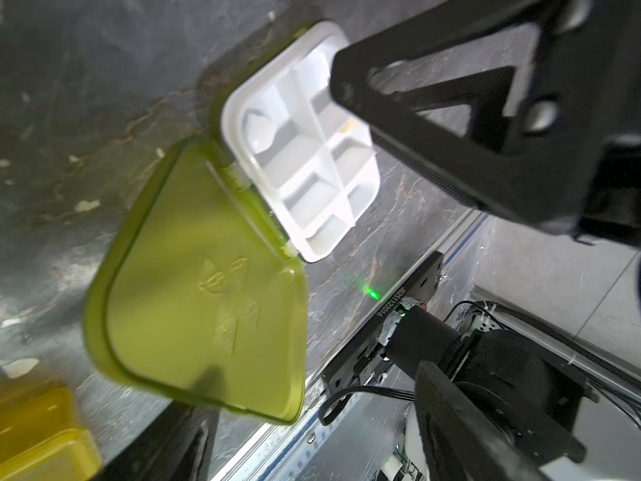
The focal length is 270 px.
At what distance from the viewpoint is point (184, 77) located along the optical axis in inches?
3.41

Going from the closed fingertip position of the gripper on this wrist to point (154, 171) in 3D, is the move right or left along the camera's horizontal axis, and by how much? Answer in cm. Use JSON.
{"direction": "left", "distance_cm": 5.7}

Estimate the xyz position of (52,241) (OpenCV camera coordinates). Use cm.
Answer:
(-8.2, 0.0, 8.1)

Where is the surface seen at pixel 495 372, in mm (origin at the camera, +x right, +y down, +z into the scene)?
(128, 90, 202)

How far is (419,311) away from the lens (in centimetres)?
27.6

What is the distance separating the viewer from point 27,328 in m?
0.09

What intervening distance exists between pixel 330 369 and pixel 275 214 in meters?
0.17

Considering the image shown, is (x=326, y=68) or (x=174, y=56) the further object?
(x=326, y=68)

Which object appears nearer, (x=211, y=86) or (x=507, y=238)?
(x=211, y=86)

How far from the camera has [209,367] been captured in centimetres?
10.9

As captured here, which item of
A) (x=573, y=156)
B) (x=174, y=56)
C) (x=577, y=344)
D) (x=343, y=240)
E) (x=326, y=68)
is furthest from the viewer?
(x=577, y=344)

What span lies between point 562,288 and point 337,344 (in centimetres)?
45.4

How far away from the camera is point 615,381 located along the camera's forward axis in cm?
45.0

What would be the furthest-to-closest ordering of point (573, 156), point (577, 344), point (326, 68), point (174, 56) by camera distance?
1. point (577, 344)
2. point (326, 68)
3. point (174, 56)
4. point (573, 156)

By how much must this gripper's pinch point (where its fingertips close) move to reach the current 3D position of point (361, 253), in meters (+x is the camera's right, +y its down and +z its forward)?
(0.033, -0.037, 0.116)

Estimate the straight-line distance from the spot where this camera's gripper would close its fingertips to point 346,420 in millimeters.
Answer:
285

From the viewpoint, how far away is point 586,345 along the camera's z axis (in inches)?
19.01

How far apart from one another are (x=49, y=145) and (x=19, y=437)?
0.08m

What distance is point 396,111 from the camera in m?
0.08

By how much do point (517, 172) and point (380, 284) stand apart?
0.20 metres

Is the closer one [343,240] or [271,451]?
[343,240]

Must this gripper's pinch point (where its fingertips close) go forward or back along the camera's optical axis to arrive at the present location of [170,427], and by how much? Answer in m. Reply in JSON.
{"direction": "back", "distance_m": 0.030}

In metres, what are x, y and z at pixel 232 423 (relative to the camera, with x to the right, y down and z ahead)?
(-0.058, 0.112, 0.180)

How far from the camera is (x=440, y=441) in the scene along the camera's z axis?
0.263 feet

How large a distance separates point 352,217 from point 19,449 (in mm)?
142

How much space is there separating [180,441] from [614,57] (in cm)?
13.0

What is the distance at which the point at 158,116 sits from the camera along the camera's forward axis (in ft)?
0.28
